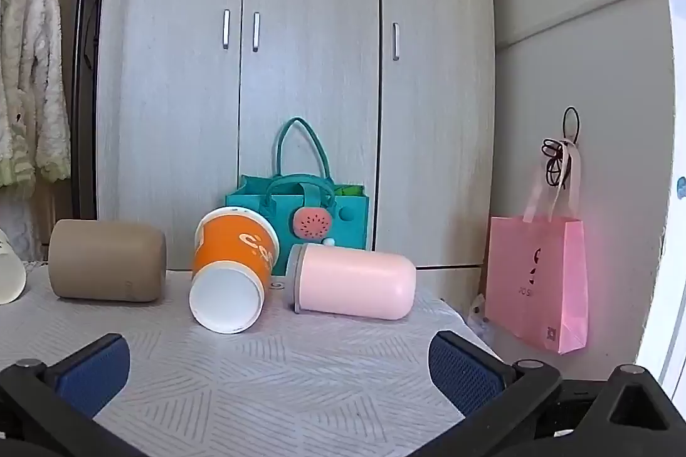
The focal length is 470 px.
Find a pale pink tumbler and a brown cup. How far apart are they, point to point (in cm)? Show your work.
Pale pink tumbler: pixel (325, 279), depth: about 40.7 cm
Brown cup: pixel (95, 259), depth: about 39.4 cm
Difference in the image plane: about 20.4 cm
Depth difference = 40.7 - 39.4 = 1.3 cm
Total distance = sqrt(difference in the image plane^2 + depth difference^2) = sqrt(20.4^2 + 1.3^2) = 20.4 cm
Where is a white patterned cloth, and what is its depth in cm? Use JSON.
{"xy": [308, 390], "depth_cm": 29.1}
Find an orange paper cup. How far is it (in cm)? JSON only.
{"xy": [234, 239], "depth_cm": 40.9}
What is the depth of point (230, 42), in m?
1.05
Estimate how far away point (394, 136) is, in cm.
114.2
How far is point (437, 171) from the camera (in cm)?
117.5
